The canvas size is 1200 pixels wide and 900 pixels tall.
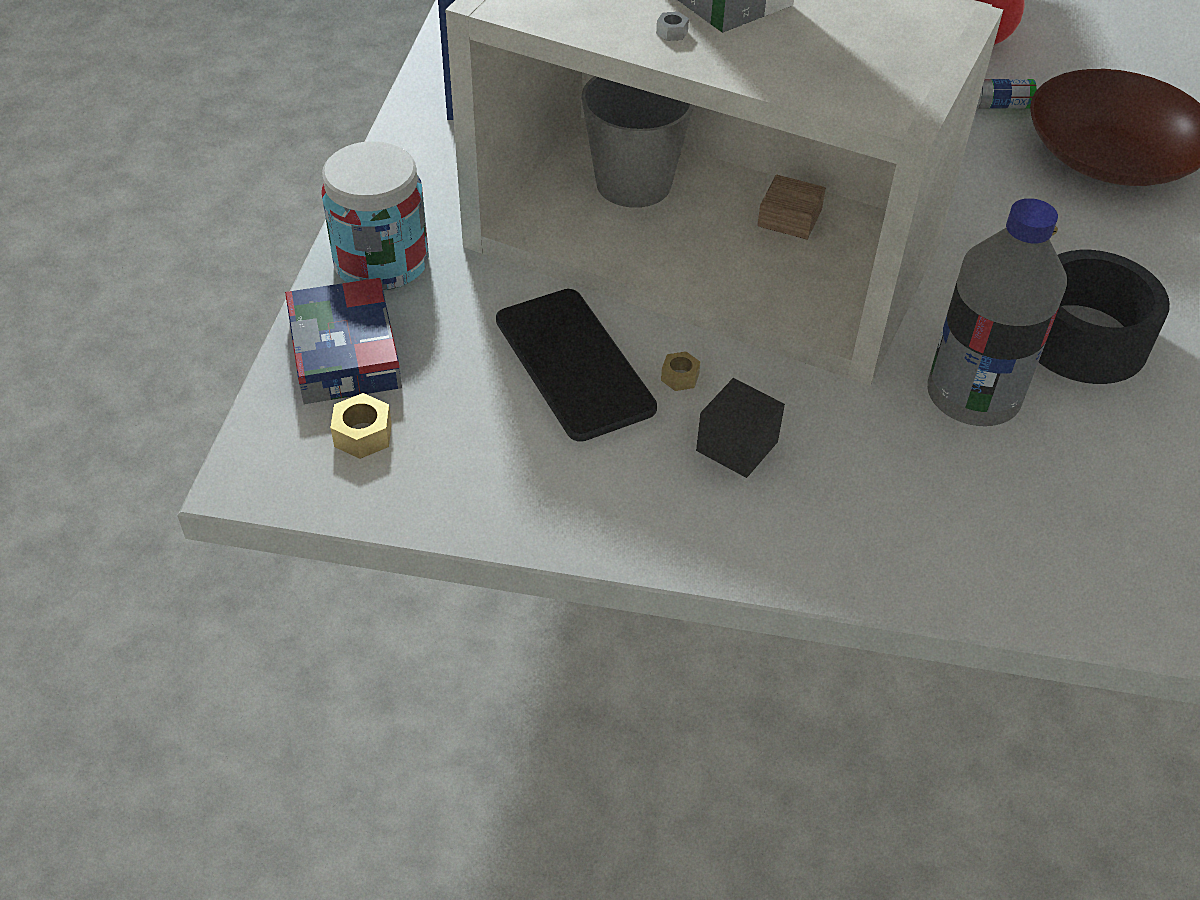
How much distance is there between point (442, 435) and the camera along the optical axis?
952mm

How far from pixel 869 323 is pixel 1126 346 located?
192mm

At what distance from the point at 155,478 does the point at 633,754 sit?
818mm

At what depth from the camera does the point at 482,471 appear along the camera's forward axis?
0.931m

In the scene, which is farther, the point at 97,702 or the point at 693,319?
the point at 97,702

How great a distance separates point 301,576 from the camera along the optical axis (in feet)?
6.047

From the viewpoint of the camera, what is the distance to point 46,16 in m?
2.758

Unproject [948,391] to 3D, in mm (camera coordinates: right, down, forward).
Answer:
(250, -42, 962)

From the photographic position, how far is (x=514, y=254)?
1067 mm

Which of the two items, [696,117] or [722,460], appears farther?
[696,117]

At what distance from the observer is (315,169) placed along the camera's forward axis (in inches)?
96.10

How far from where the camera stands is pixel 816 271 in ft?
3.445

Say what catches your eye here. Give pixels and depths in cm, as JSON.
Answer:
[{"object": "phone", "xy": [576, 365], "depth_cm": 99.0}, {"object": "block", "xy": [791, 206], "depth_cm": 106.3}]

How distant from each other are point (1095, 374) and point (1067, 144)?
29.7 centimetres

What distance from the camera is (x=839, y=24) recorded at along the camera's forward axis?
926mm

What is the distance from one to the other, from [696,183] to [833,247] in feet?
0.434

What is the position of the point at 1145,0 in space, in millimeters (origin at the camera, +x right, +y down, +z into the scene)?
(555, -458, 1362)

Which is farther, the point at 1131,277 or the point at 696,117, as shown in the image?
the point at 696,117
